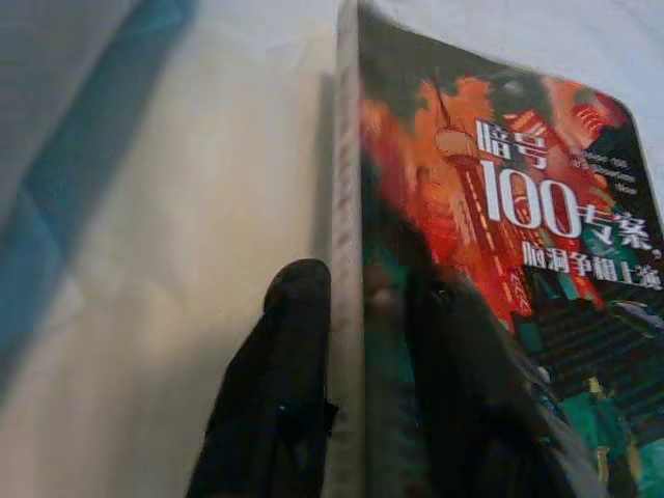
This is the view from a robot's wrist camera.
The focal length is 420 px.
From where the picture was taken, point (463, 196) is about 129 millimetres away.
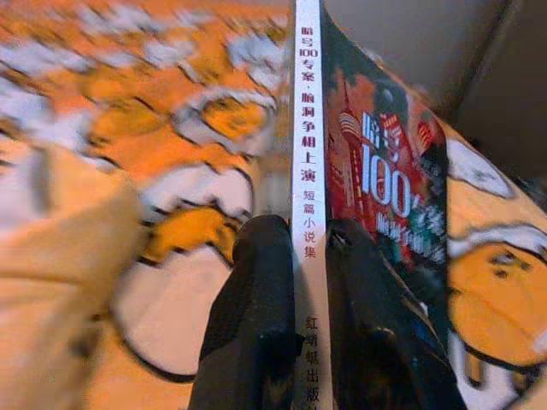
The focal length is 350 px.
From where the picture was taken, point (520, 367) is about 263 millimetres away.
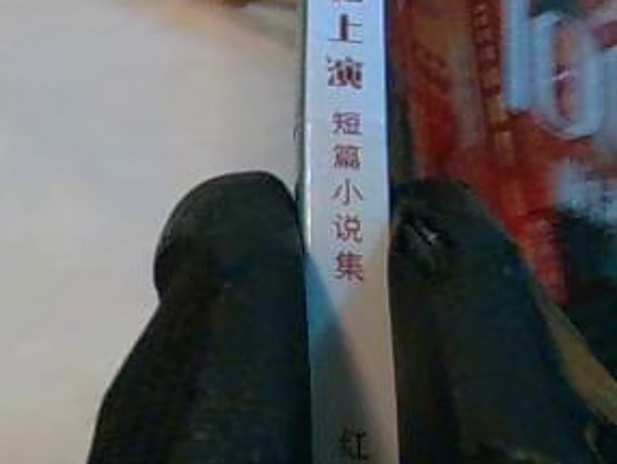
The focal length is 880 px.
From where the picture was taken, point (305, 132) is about 93 millimetres away.
